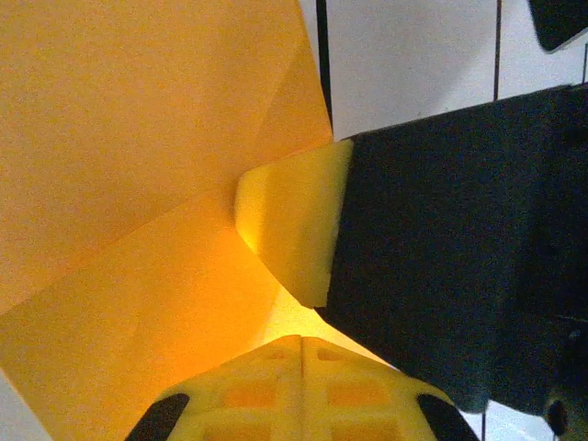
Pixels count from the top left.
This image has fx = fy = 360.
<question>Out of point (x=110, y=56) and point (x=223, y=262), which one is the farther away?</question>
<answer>Point (x=223, y=262)</answer>
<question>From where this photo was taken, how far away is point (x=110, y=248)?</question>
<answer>8.3 cm</answer>
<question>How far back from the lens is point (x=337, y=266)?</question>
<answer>6.8 cm</answer>
